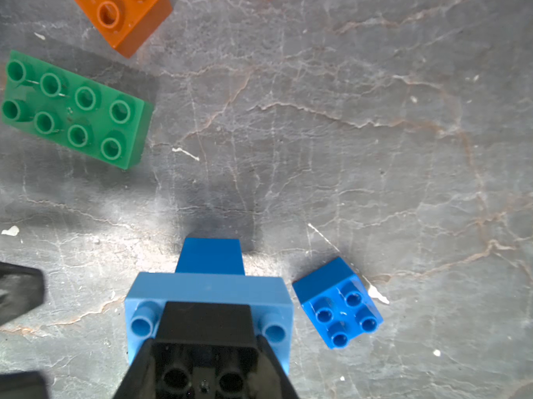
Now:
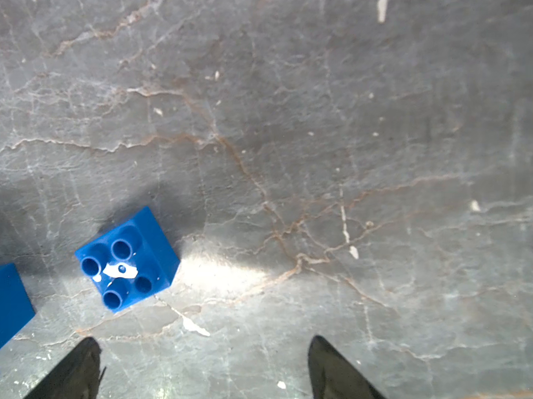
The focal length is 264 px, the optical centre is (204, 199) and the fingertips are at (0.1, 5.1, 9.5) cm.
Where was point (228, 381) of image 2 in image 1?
[391, 346]
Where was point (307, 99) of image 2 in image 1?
out of view
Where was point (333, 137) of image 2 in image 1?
out of view
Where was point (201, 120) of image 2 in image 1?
[449, 114]
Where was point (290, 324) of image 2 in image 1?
[463, 299]
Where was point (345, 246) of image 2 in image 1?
[532, 238]
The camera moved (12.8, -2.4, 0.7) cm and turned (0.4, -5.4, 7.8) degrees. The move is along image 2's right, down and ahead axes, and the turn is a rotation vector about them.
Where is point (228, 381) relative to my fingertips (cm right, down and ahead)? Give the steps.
In image 1: (391, 346)
Lens distortion: small
With the camera's turn undone = (391, 346) rotated by (-0.4, 5.4, -7.8) degrees = (453, 330)
Disparity in x = 453 - 228 = 225 px
Pixels from centre = 453 - 204 = 249 px
Depth = (focal length * move right - pixels from centre * move ahead) / disparity = (264 * 12.8 - 249 * 0.7) / 225 = (3379.2 - 174.3) / 225 = 3204.9 / 225 = 14.2 cm
Right of the camera ~ 1.4 cm
Down from the camera ~ 9.2 cm
From the fingertips = (right, down, depth) - fingertips = (1.4, 9.2, 14.2) - (0.1, 5.1, 9.5) = (1.3, 4.1, 4.7) cm
Would the fingertips close on that exact spot? no
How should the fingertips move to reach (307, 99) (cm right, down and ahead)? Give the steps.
In image 1: out of view, so can't triangulate
Estimated depth ~ 10.5 cm
Right of the camera ~ 4.1 cm
Down from the camera ~ -3.7 cm
From the fingertips = (right, down, depth) - fingertips = (4.1, -3.7, 10.5) - (0.1, 5.1, 9.5) = (4.0, -8.8, 1.0) cm
Would the fingertips close on that exact spot? no
